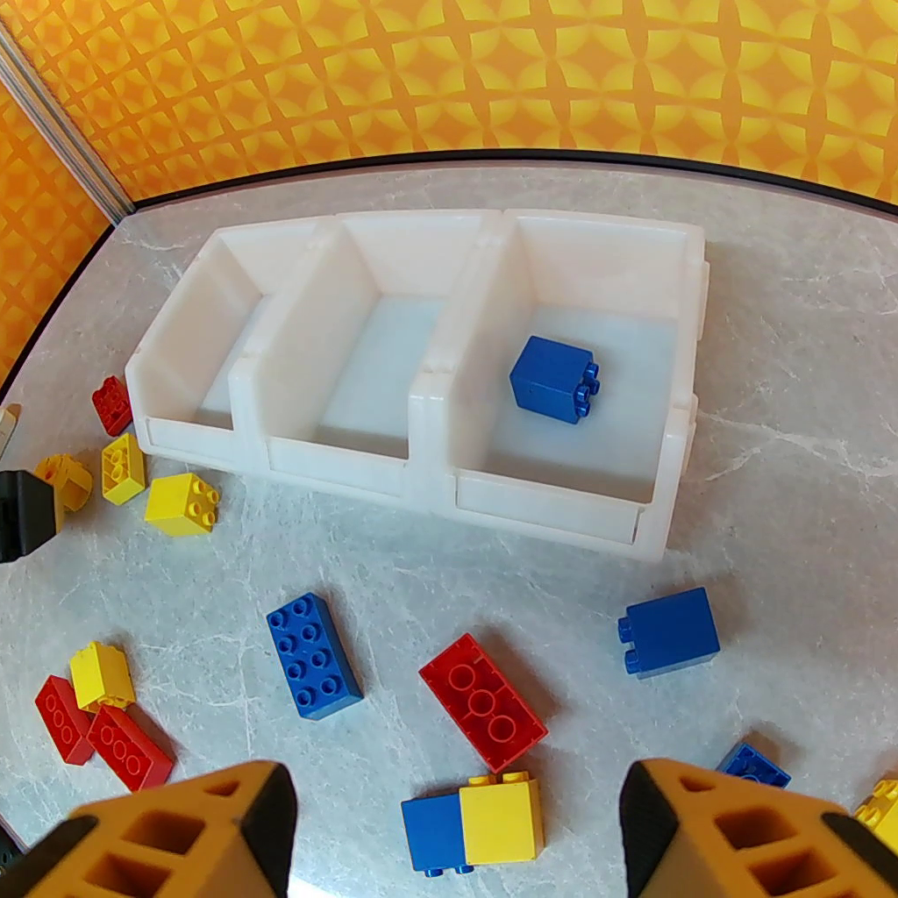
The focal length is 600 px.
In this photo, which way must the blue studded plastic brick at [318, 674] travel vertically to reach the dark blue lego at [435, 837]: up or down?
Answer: Down
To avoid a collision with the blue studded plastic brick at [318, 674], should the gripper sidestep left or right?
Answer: Right
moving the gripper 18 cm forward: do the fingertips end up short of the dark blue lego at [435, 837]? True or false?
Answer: False
